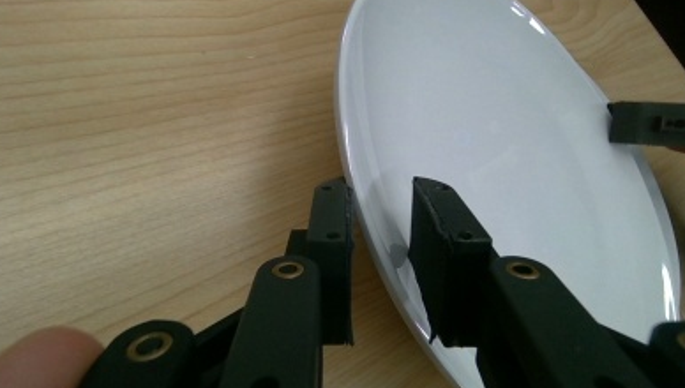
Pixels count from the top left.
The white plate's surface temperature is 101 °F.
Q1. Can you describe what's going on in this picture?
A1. A glossy white plate is seen over a light wood-grain surface, with its rim between the two black jaws of a gripper. Another black piece touches the far side of the plate, and a fingertip shows in the lower left corner.

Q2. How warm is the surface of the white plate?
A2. The surface of the white plate is 101 °F.

Q3. From where this photo was taken, how far away is the plate @ (504, 154), in inches? Format: JSON
A3. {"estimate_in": 7.5}

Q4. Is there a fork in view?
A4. No, there is no fork in view.

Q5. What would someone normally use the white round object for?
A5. A plate like that is normally used for serving or eating food.

